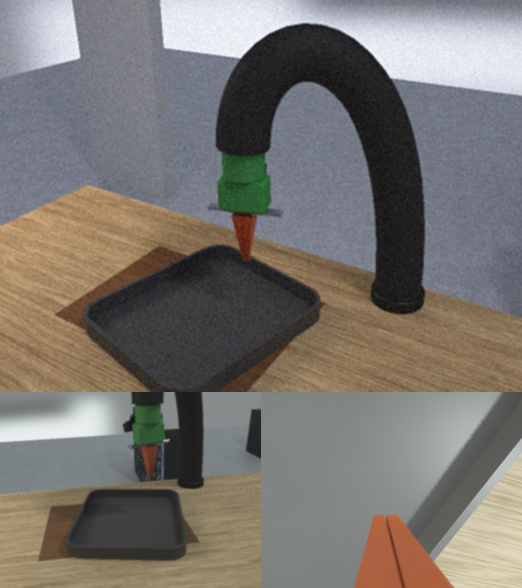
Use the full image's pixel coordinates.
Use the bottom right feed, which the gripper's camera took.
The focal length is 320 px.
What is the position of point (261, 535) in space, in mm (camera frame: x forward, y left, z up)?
(250, 105, -37)

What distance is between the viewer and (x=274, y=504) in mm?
240

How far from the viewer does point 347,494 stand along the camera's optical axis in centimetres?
24.3

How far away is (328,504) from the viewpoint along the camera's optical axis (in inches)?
9.64

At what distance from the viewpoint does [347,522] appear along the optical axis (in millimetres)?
254

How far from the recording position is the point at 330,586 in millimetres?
280

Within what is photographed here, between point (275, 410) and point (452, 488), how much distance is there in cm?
14.2

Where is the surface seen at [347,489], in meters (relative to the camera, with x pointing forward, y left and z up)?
(0.241, 0.034, 0.001)

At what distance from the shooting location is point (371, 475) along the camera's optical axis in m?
0.238

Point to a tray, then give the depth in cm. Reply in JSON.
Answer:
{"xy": [295, 441], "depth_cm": 22.0}

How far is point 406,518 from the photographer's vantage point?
0.258 meters

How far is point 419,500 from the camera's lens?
25.2 centimetres
